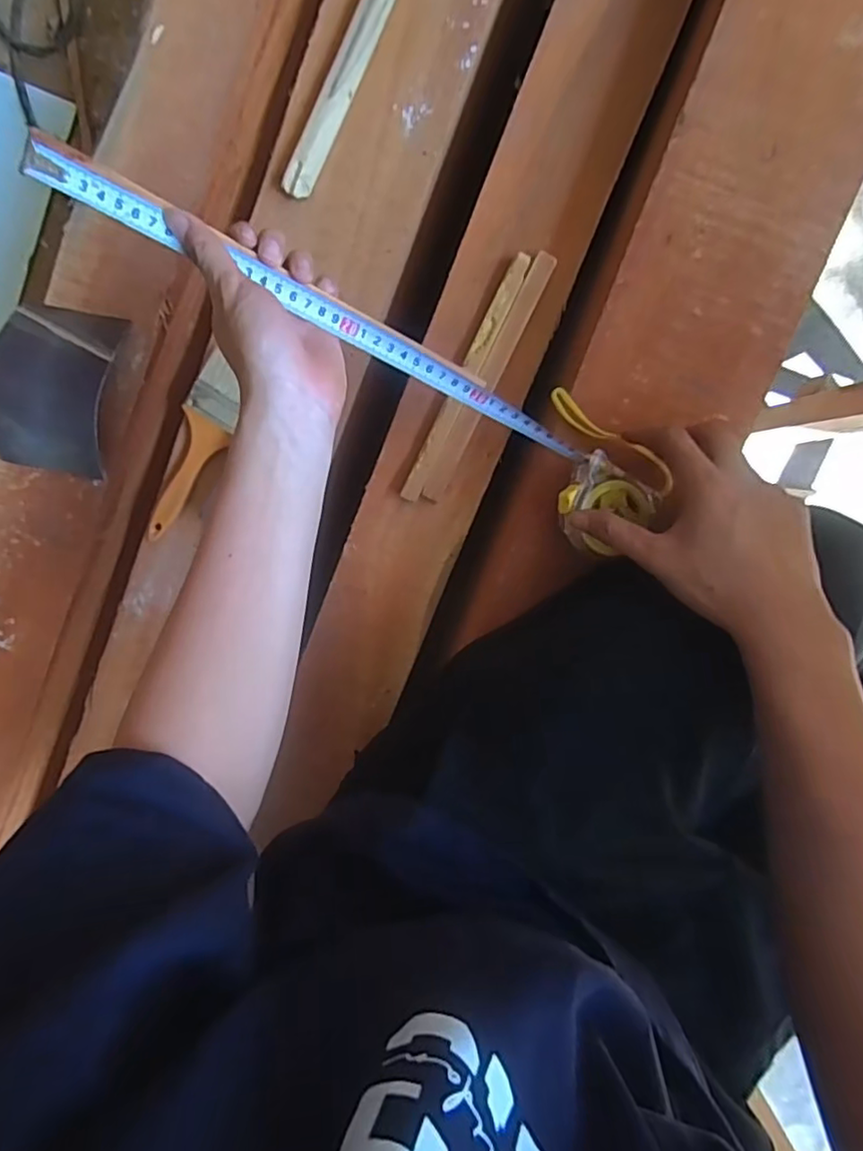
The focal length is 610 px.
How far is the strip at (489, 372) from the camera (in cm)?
51.5
